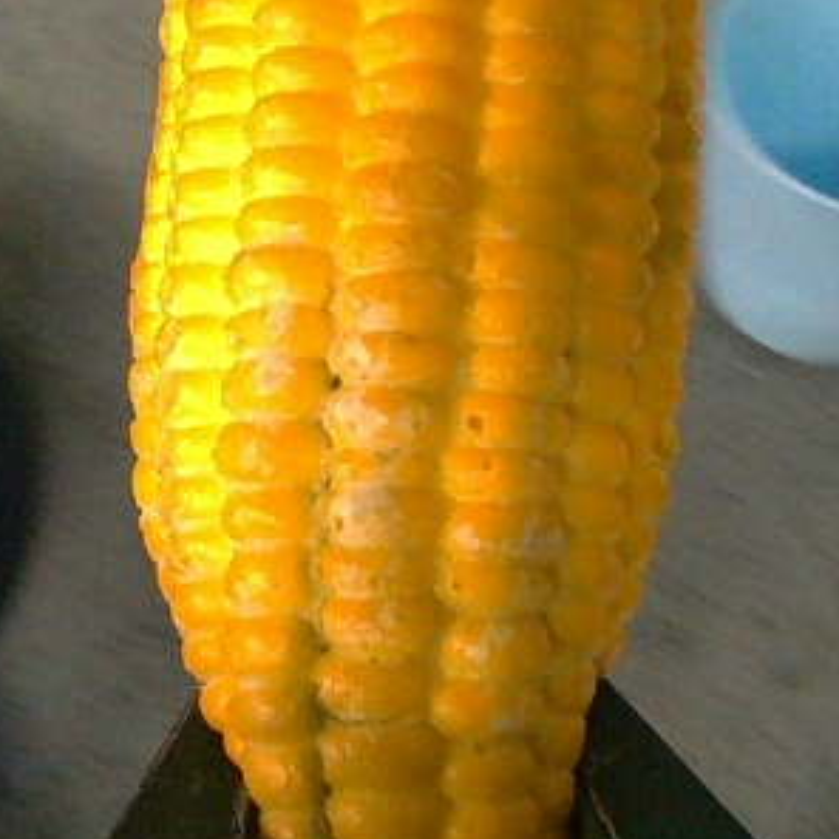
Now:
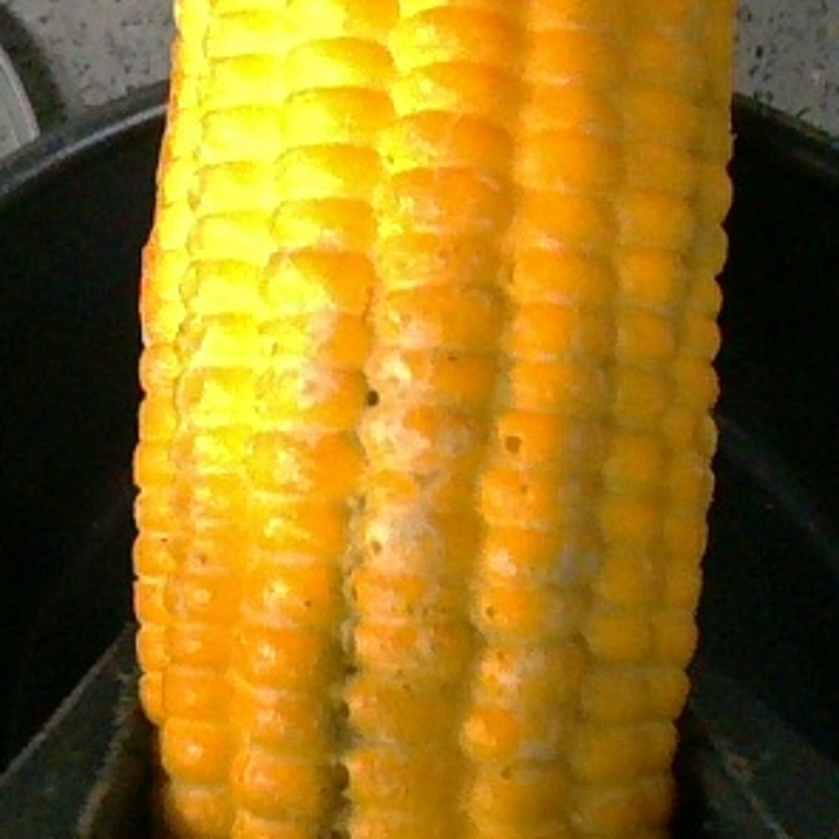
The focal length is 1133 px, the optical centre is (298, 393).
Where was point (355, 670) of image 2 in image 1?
moved
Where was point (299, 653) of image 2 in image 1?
moved
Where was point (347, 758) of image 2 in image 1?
moved
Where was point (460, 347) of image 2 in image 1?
moved
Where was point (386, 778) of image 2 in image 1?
moved
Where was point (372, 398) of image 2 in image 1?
moved
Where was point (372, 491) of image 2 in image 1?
moved
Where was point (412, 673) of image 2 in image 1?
moved
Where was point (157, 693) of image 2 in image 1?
moved
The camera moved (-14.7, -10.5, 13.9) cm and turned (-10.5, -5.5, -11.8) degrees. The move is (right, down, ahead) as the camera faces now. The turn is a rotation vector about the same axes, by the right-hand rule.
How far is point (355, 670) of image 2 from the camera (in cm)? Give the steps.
Match in image 1: it moved, so can't triangulate
Depth by eye ≈ 7.3 cm
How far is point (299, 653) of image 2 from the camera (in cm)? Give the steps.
Match in image 1: it moved, so can't triangulate
Depth by eye ≈ 7.3 cm
